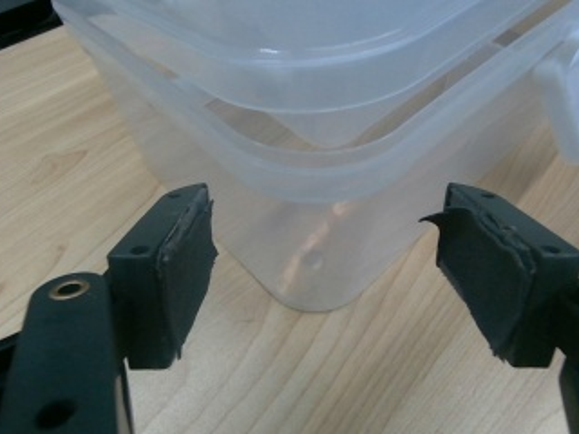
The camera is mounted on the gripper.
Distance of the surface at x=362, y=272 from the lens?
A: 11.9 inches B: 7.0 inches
B
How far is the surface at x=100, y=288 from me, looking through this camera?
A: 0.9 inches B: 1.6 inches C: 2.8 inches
C
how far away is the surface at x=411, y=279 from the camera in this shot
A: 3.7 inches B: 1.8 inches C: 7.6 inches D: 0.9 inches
C
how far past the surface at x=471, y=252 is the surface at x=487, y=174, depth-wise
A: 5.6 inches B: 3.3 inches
A
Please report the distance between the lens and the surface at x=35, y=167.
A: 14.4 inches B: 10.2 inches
B
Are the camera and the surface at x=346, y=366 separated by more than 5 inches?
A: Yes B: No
A
